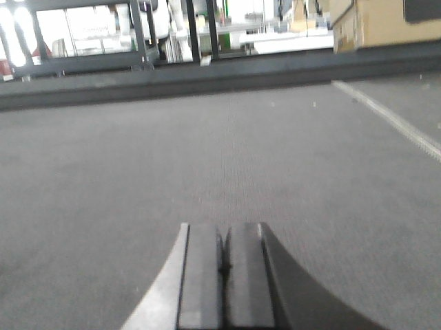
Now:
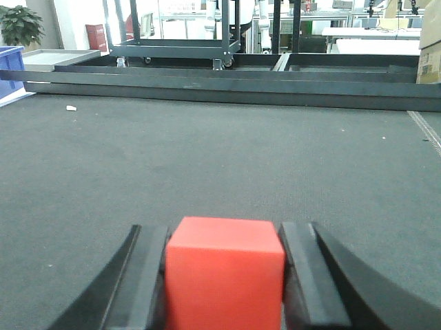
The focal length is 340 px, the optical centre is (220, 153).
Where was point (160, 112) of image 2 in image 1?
[69, 115]
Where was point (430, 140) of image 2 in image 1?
[359, 100]
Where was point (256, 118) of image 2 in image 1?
[181, 106]
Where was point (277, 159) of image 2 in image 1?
[208, 137]
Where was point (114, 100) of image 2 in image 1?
[13, 111]
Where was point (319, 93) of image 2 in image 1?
[243, 74]
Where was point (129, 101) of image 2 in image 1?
[31, 110]
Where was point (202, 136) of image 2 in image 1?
[120, 130]
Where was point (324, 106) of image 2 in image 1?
[251, 87]
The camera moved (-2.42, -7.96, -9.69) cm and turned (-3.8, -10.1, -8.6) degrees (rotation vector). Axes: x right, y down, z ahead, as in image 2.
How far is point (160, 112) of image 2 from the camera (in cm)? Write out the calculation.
Match in image 1: (69, 115)
Lens distortion: small
With the camera's turn undone = (69, 115) rotated by (3.8, 10.1, 8.6) degrees = (143, 78)
Disparity in y = 78 - 112 = -34 px
Pixels from centre = 78 - 153 = -75 px
Depth = (focal length * move down - pixels from centre * move ahead) / disparity = (340 * (-7.96) - (-75) * (-9.69)) / (-34) = (-2706.4 - 726.75) / (-34) = -3433.15 / (-34) = 101.0 cm
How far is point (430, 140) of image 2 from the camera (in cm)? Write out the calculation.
Match in image 1: (359, 100)
Lens distortion: small
With the camera's turn undone = (359, 100) rotated by (3.8, 10.1, 8.6) degrees = (446, 99)
Disparity in y = 99 - 140 = -41 px
Pixels from centre = 99 - 153 = -54 px
Depth = (focal length * move down - pixels from centre * move ahead) / disparity = (340 * (-7.96) - (-54) * (-9.69)) / (-41) = (-2706.4 - 523.26) / (-41) = -3229.66 / (-41) = 78.8 cm
